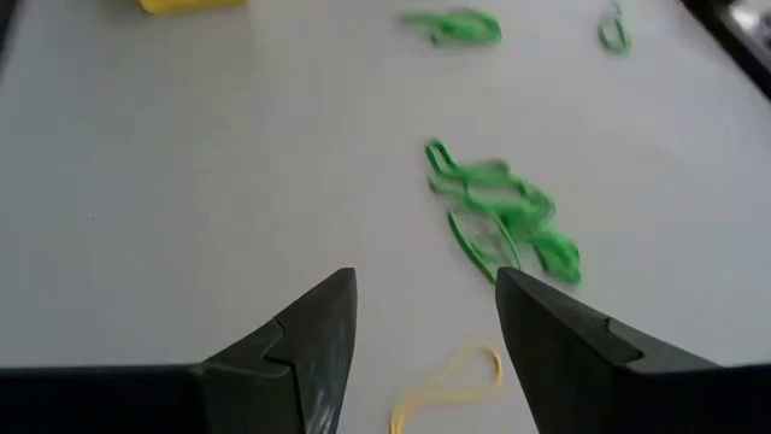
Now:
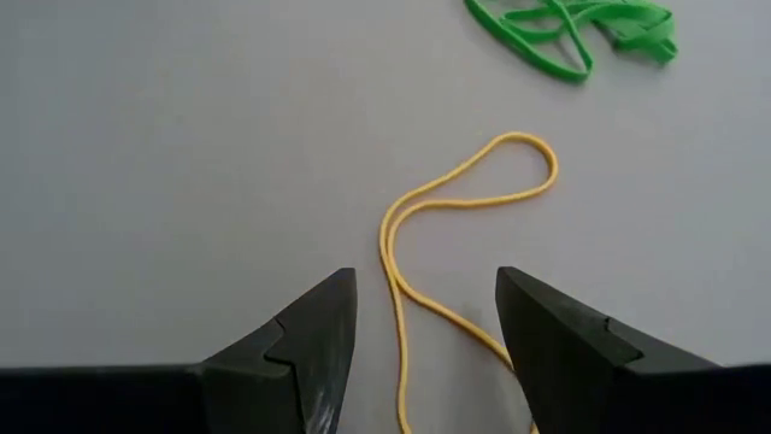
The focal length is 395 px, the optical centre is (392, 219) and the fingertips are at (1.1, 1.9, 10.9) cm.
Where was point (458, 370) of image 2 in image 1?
out of view
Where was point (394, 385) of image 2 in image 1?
out of view
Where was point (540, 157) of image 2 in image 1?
[492, 362]
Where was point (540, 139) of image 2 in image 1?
[492, 347]
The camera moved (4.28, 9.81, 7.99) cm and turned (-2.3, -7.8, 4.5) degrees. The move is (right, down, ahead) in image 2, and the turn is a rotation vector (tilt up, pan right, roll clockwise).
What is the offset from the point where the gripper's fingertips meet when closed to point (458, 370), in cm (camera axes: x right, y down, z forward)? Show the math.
Match in image 1: out of view, so can't triangulate
Estimated depth ≈ 12.0 cm
Right of the camera = (x − centre x) × depth / focal length = (458 − 392) × 12.0 / 395 = 2.0 cm
Down from the camera = (y − centre y) × depth / focal length = (370 − 219) × 12.0 / 395 = 4.6 cm
From the fingertips = (right, down, depth) − fingertips = (2.0, 4.6, 12.0) − (1.1, 1.9, 10.9) = (0.9, 2.7, 1.1) cm
Between the fingers? no
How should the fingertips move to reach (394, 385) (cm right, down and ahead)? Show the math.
Match in image 1: out of view, so can't triangulate
Estimated depth ≈ 11.8 cm
Right of the camera = (x − centre x) × depth / focal length = (394 − 392) × 11.8 / 395 = 0.1 cm
Down from the camera = (y − centre y) × depth / focal length = (385 − 219) × 11.8 / 395 = 5.0 cm
From the fingertips = (right, down, depth) − fingertips = (0.1, 5.0, 11.8) − (1.1, 1.9, 10.9) = (-1.0, 3.1, 0.9) cm
Between the fingers? no
